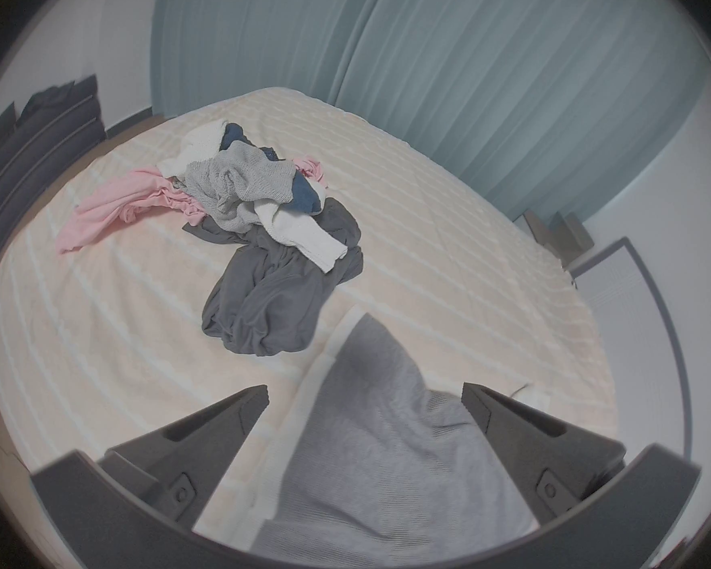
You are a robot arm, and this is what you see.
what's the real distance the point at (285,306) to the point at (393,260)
24.9 cm
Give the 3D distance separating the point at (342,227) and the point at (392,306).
16.8 cm
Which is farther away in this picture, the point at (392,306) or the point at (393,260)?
The point at (393,260)
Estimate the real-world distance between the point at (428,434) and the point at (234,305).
30.6 cm
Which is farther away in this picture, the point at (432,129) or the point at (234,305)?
The point at (432,129)
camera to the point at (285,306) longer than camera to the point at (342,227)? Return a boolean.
False
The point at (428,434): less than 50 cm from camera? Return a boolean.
True
